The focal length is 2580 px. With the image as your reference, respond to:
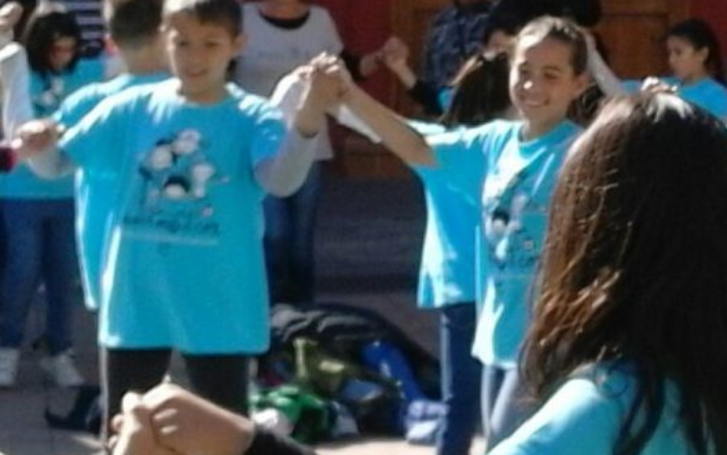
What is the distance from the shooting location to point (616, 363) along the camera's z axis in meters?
3.00

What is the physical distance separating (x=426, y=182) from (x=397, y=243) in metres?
6.94

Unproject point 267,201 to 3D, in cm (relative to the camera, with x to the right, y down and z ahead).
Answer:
(-42, -11, 1134)

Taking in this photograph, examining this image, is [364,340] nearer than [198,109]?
No

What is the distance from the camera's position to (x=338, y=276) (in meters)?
13.1

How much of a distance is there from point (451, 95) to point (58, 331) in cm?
294

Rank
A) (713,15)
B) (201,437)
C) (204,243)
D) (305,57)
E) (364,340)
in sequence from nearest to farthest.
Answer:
(201,437) → (204,243) → (364,340) → (305,57) → (713,15)

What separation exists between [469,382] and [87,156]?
135 cm

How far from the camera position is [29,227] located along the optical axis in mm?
10189

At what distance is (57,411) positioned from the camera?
954cm

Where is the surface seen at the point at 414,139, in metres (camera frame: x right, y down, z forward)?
(0.13, -0.22, 6.49)

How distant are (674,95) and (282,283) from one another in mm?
8139

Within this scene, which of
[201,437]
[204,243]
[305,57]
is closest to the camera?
[201,437]

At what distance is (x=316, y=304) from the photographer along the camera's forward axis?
34.6 ft

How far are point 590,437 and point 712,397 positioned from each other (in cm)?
17

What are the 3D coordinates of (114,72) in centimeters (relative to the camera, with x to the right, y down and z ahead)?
(-86, -54, 896)

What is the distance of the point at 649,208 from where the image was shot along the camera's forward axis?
3.03 meters

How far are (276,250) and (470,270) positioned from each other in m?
3.86

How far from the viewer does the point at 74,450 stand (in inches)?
352

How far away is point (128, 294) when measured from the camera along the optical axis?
662 centimetres

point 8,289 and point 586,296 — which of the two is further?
point 8,289

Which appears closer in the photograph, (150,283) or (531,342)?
(531,342)

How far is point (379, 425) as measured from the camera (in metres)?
9.16
